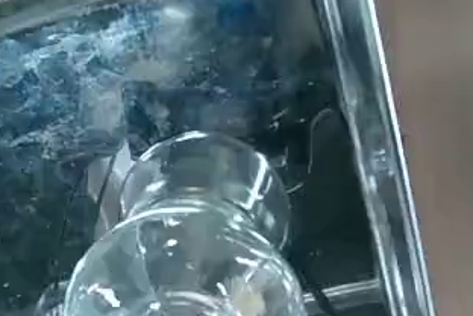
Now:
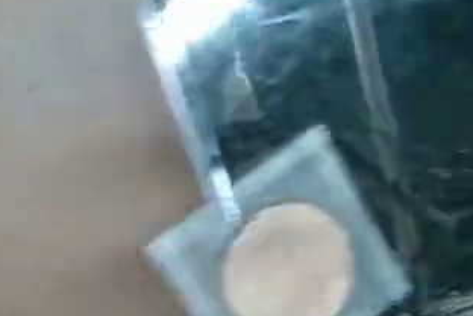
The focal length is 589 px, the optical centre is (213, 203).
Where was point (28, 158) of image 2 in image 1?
out of view
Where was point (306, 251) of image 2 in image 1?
out of view
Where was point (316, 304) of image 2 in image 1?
out of view
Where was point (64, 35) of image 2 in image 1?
out of view
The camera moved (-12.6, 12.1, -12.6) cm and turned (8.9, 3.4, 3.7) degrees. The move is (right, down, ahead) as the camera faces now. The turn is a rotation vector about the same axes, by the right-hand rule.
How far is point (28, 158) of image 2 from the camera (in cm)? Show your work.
Match in image 1: out of view, so can't triangulate
Depth ≈ 35.1 cm
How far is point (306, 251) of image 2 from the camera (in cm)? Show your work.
Match in image 1: out of view, so can't triangulate
Depth ≈ 35.3 cm
